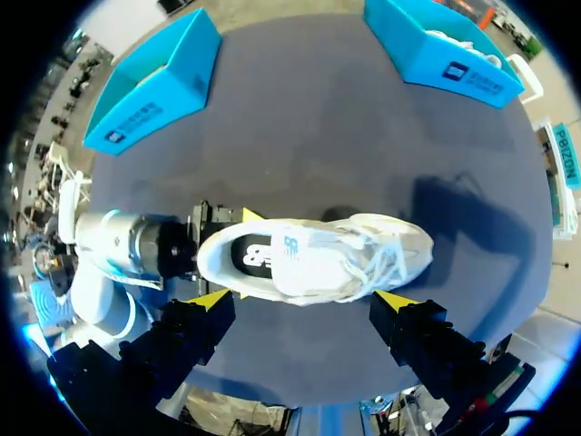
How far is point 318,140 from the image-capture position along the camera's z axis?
28.0cm

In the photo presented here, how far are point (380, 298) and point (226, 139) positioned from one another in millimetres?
328

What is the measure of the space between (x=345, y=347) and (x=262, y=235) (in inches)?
9.00

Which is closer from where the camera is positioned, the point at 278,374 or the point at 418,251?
the point at 418,251

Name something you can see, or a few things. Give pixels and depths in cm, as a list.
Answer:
- shoe [313, 259]: 17.5 cm

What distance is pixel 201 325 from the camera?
0.068m

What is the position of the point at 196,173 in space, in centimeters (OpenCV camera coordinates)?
(-19.2, -8.9, 29.8)

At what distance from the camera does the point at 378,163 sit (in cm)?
27.1

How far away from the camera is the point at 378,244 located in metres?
0.178

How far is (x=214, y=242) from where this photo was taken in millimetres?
183

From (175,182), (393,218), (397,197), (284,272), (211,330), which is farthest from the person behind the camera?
(175,182)

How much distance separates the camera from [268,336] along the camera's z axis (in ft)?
0.913

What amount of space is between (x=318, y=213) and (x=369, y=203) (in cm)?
7.7

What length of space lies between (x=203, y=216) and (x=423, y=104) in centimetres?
43.0

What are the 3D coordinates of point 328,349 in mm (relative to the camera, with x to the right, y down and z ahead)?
(42, 211, 268)

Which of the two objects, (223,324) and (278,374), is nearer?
(223,324)

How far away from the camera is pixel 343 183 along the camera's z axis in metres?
0.275

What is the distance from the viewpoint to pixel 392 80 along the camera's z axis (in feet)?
0.881
